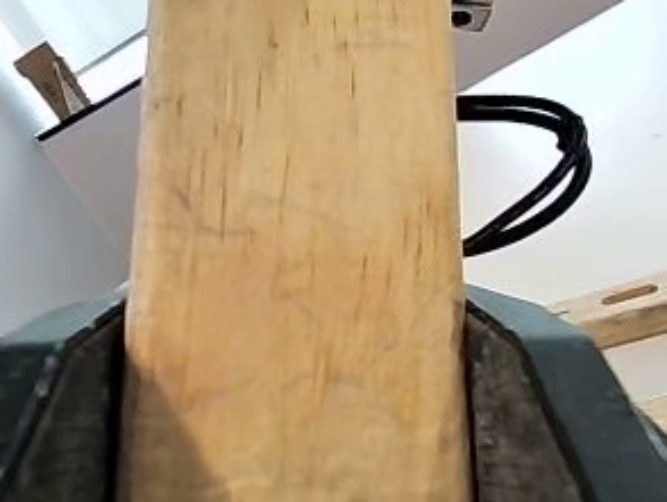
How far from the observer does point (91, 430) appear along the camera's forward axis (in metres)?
0.072

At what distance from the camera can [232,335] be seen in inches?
3.23

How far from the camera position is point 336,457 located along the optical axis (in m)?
0.079

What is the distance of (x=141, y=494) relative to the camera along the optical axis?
0.075 meters

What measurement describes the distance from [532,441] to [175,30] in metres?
0.069

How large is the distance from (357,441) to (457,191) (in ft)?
0.118

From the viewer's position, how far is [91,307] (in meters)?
0.087

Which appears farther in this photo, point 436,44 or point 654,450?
point 436,44

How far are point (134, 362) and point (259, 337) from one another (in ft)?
0.050

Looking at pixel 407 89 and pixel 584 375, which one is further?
pixel 407 89

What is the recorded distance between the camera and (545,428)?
0.064 meters

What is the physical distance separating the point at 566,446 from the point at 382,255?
3.4 centimetres

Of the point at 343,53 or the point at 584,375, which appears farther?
the point at 343,53

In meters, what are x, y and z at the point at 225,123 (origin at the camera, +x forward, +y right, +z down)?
(0.091, -0.014, -0.017)

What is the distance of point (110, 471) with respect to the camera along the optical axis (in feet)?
0.252

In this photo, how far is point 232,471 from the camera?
7.7 cm

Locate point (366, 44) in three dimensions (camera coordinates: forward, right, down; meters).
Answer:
(0.096, 0.004, -0.028)

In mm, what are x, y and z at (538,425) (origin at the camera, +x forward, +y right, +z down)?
(66, 19, 17)

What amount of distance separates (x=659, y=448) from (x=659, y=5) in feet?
3.279

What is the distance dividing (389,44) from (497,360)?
1.81 inches

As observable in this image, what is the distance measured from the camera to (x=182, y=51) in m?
0.094
